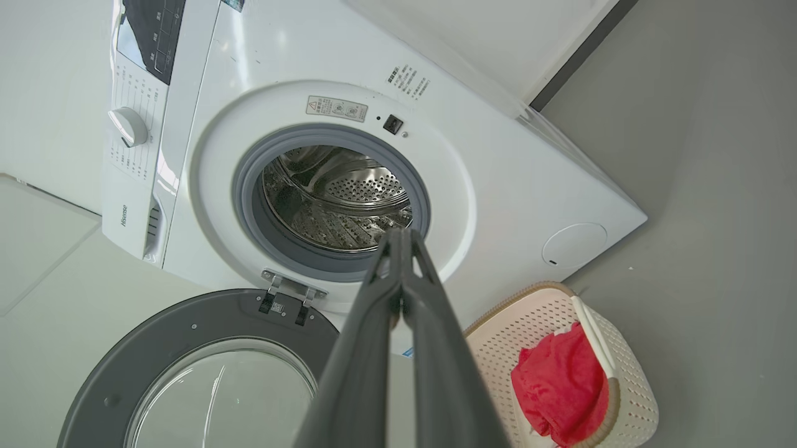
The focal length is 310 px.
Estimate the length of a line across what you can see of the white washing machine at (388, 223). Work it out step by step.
True span ≈ 99.8 cm
Opposite edges: (103, 223), (642, 223)
Span in pixels = 642 - 103 = 539 px
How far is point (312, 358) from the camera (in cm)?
59.8
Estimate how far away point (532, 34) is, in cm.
86.8
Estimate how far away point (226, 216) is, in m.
0.558
